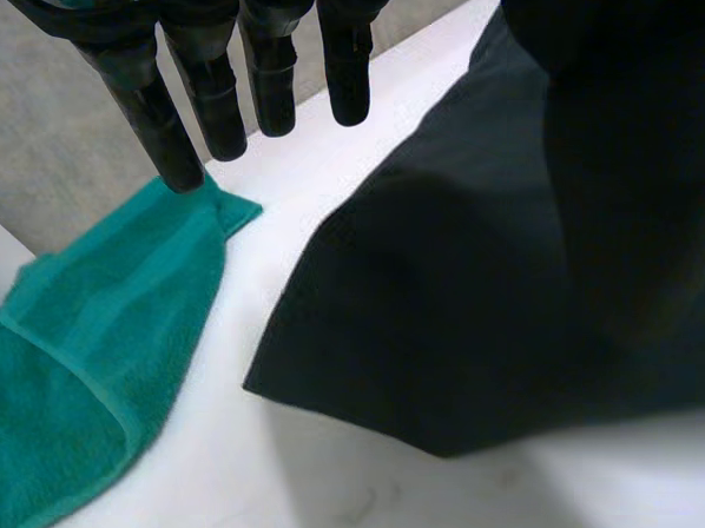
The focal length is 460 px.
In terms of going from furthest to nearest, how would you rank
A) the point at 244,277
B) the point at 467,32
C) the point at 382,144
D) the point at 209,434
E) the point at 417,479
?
the point at 467,32 > the point at 382,144 > the point at 244,277 > the point at 209,434 > the point at 417,479

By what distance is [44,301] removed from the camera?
0.36 metres

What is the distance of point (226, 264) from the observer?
0.36 metres

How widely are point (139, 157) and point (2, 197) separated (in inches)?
6.74

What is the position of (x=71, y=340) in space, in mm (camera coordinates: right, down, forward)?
(-206, 56, 337)

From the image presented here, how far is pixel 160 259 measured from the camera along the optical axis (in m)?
0.38

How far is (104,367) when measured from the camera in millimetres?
301

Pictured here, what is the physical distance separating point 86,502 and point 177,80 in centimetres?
51.5

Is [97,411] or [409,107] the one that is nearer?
[97,411]

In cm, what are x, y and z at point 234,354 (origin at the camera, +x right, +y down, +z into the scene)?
(-6.9, 5.3, 26.9)

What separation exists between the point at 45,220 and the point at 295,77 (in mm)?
385

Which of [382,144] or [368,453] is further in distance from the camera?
[382,144]

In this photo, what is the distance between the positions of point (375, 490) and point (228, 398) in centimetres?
10.5

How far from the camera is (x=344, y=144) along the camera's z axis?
44.8 centimetres

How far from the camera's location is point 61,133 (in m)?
0.58

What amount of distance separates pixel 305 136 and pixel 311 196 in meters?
0.16

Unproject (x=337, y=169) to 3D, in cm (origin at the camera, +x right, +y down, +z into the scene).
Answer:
(-1.3, -8.3, 40.7)

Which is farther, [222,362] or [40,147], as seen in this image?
[40,147]

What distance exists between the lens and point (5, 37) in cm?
52.0

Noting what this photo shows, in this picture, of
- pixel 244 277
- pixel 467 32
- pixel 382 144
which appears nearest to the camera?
pixel 244 277

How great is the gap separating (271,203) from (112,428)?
0.23 metres

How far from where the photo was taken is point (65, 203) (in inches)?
24.04

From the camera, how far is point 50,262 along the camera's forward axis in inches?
14.85
